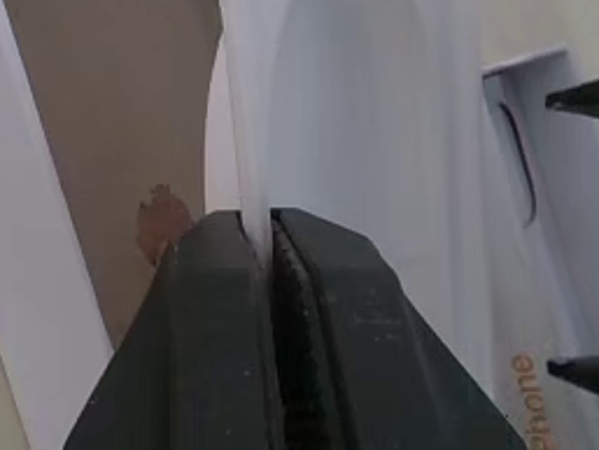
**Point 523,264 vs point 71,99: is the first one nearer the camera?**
No

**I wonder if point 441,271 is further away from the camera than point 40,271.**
Yes

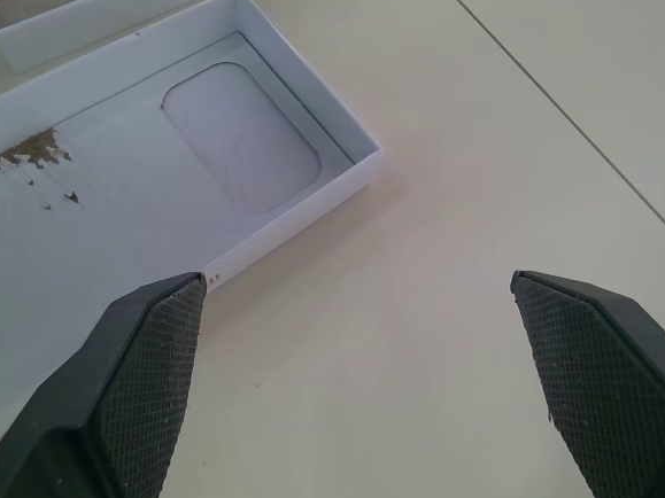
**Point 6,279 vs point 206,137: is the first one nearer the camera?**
Yes

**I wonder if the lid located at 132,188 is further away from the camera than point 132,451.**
Yes

